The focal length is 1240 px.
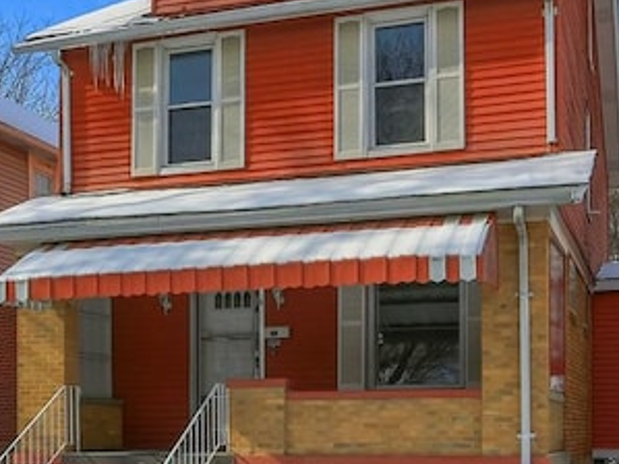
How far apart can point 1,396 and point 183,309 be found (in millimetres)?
5836

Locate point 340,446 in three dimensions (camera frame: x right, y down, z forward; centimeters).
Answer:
(33, 226, 1321)

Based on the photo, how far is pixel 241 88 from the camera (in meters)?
15.4

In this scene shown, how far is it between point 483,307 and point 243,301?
13.8ft

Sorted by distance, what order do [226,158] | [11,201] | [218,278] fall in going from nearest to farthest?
[218,278] < [226,158] < [11,201]

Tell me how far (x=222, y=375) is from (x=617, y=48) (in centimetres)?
919

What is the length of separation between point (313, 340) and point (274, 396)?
2203 millimetres

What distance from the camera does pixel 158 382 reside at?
16449 mm

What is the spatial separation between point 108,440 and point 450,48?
6.58 m

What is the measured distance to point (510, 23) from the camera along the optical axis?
46.5ft

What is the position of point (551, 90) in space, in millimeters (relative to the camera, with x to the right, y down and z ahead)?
(2691, -1577, 13746)

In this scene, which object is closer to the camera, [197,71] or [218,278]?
[218,278]

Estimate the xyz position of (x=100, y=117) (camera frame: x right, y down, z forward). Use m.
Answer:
(-2.74, -1.51, 16.19)

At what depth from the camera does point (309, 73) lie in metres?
15.1

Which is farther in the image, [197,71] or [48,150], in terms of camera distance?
[48,150]

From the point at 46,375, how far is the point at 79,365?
64 centimetres

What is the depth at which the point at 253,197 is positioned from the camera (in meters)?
14.2

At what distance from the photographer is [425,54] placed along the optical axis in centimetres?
1456

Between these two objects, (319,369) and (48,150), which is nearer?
(319,369)

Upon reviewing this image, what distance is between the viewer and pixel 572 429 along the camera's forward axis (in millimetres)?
15571

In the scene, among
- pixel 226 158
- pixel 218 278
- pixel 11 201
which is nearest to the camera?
pixel 218 278

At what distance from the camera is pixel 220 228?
46.0 ft

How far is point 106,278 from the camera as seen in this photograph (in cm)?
1354
